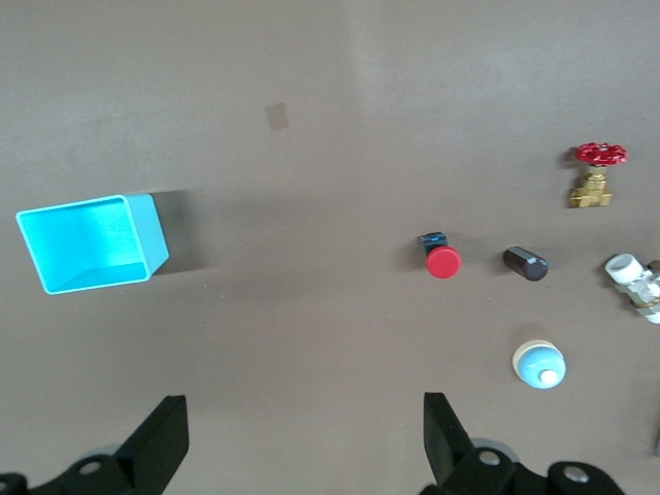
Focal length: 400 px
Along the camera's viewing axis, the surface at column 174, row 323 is 58.4 cm out.
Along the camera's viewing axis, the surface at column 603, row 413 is 57.4 cm out.
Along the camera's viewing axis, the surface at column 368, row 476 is 63.7 cm out.
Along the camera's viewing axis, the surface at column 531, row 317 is 54.1 cm out.
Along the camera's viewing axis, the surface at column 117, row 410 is 63.6 cm out.
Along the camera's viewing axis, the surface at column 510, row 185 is 49.5 cm out.
